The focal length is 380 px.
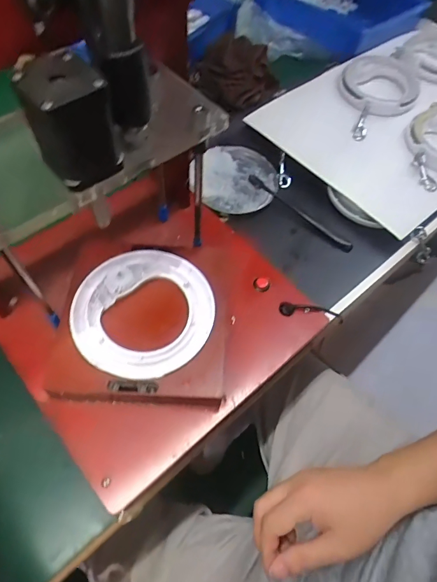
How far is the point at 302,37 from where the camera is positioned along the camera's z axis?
2.454ft

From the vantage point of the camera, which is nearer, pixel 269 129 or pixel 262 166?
pixel 262 166

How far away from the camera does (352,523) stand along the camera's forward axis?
35.2 centimetres

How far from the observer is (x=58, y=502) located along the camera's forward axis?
38.7cm

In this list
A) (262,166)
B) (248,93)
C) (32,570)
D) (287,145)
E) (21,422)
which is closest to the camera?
(32,570)

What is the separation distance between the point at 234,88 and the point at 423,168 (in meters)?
0.32

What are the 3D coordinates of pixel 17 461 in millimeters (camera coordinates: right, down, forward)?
(-202, 171, 386)

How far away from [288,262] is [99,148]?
331 mm

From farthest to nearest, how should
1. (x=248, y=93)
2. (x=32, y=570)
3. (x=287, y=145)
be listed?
(x=287, y=145) → (x=248, y=93) → (x=32, y=570)

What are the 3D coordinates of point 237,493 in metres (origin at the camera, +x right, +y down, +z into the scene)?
(0.044, 0.463, 0.878)

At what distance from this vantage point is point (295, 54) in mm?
780

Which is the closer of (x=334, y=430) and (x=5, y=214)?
(x=5, y=214)

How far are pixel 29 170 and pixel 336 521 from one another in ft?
1.25

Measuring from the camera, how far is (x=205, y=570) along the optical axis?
524 mm

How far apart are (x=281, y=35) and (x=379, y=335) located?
760 millimetres

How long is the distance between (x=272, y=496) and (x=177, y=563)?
257 millimetres

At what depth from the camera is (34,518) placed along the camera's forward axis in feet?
1.22

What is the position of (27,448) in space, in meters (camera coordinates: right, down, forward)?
(-0.197, 0.162, 0.397)

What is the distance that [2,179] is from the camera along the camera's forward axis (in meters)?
0.24

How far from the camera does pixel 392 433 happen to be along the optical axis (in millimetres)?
588

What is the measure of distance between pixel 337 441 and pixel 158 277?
39.6 cm

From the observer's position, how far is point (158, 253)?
0.41 m

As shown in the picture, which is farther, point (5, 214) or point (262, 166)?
point (262, 166)
